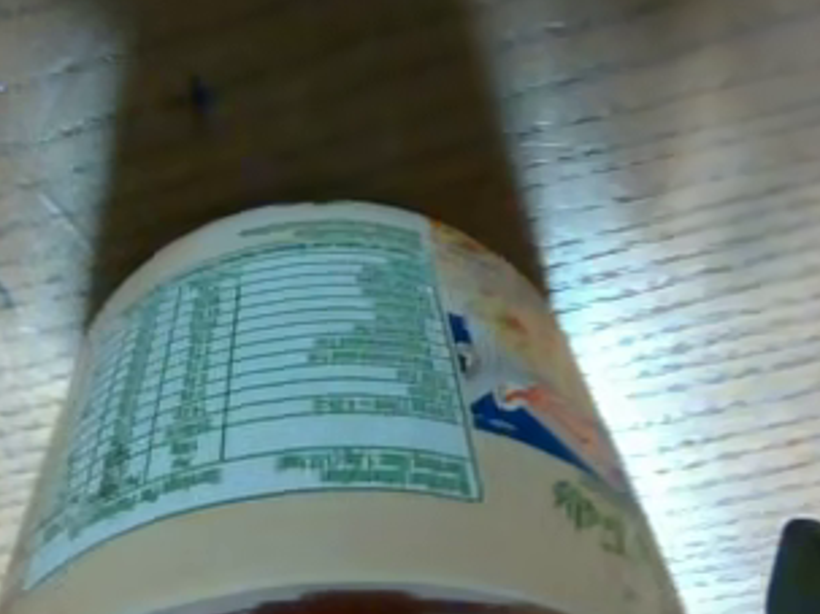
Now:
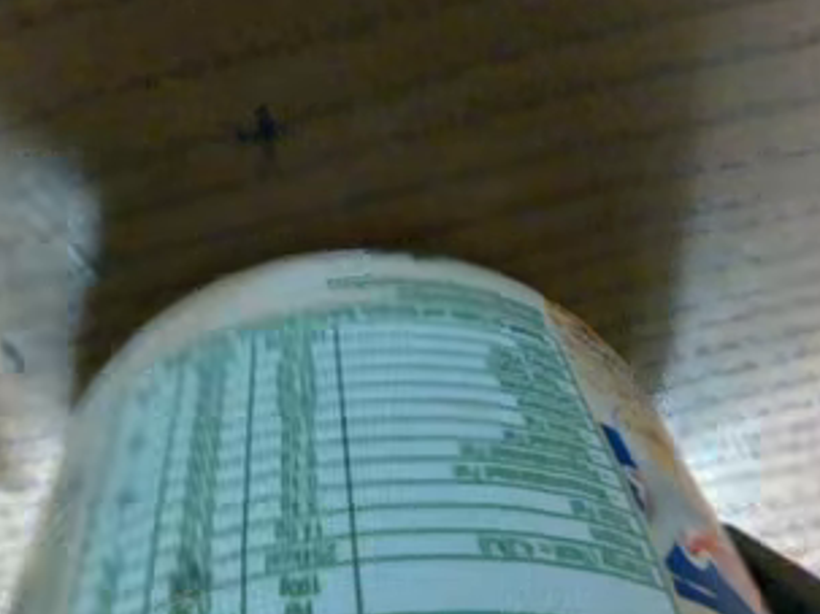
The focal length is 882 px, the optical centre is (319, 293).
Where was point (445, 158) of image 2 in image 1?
[347, 117]
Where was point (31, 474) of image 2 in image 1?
[22, 400]
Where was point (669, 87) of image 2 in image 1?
[526, 54]
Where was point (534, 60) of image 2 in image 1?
[412, 34]
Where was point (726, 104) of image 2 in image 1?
[575, 66]
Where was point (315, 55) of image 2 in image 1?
[234, 34]
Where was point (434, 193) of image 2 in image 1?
[341, 147]
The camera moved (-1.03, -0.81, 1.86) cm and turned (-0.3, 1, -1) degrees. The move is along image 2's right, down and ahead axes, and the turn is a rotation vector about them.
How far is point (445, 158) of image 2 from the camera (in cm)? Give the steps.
Same point in image 1: (347, 117)
Lens distortion: small
With the camera's turn undone = (347, 117) rotated by (0.3, -1, 1) degrees = (335, 113)
Shift in x = 335 - 445 = -110 px
Pixels from centre = 335 - 319 = 16 px
Depth = (focal length * move right - pixels from centre * move ahead) / shift = (882 * (-1.03) - 16 * 1.86) / (-110) = (-908.46 - 29.76) / (-110) = -938.22 / (-110) = 8.5 cm
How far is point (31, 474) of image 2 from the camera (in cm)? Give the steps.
Same point in image 1: (22, 400)
Lens distortion: small
With the camera's turn undone = (22, 400) rotated by (0.3, -1, 1) degrees = (3, 391)
Shift in y = 391 - 474 = -83 px
Pixels from centre = 391 - 293 = 98 px
Depth = (focal length * move down - pixels from centre * move ahead) / shift = (882 * (-0.81) - 98 * 1.86) / (-83) = (-714.42 - 182.28) / (-83) = -896.7 / (-83) = 10.8 cm
